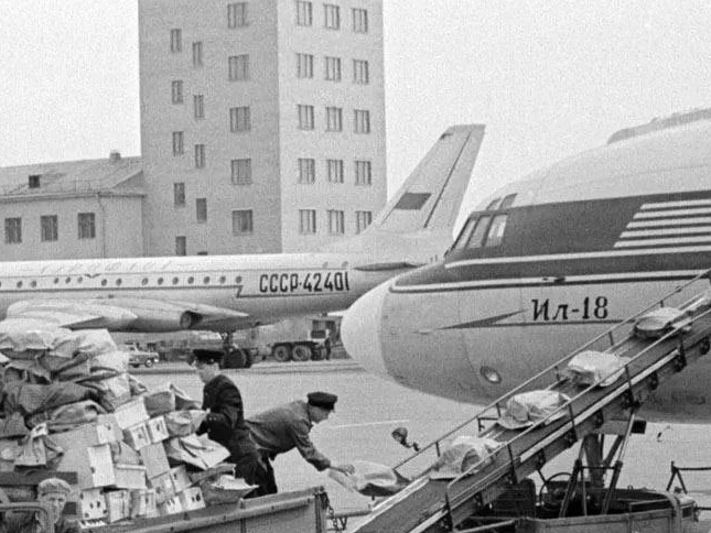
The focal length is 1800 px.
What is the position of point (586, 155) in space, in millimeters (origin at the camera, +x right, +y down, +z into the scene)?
(2566, -1227, 20084)

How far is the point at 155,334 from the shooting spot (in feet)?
233

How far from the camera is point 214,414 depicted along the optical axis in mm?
16284

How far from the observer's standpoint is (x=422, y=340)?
66.6 feet

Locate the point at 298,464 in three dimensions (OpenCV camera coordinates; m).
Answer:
(-1.02, 3.50, 31.74)

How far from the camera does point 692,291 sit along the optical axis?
18.1 metres

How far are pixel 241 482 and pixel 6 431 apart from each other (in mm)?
1878

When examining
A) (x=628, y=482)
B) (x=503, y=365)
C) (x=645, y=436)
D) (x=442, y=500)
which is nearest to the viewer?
(x=442, y=500)

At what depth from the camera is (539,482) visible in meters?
18.2

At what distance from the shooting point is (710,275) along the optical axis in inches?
708

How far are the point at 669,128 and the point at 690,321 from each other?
12.8ft

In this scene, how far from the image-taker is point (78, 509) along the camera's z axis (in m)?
10.9

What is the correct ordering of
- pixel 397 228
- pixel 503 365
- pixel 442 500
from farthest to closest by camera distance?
pixel 397 228, pixel 503 365, pixel 442 500

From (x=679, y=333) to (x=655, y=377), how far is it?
0.53m

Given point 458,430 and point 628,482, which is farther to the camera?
point 628,482

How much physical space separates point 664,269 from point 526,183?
255cm

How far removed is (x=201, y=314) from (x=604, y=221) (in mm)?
51368

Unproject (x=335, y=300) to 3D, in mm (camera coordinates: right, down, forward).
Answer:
(-761, 1287, 68627)

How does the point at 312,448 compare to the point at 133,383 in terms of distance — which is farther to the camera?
the point at 312,448

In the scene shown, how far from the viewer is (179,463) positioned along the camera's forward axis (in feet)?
39.1

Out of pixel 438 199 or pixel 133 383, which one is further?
pixel 438 199

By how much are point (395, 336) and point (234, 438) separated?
479 cm

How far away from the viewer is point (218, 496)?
12.1 meters
